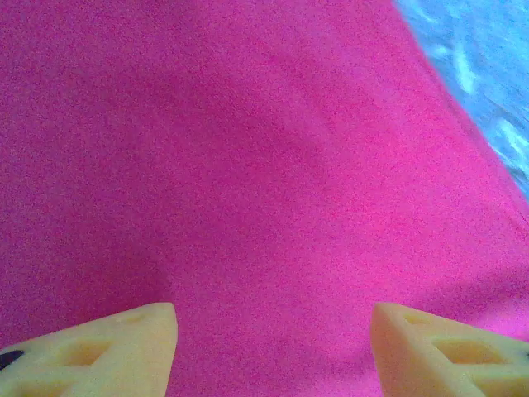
How far do the arm's fingertips sit from the red cloth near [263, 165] (centimetres)? Round it. I estimate 5 cm.
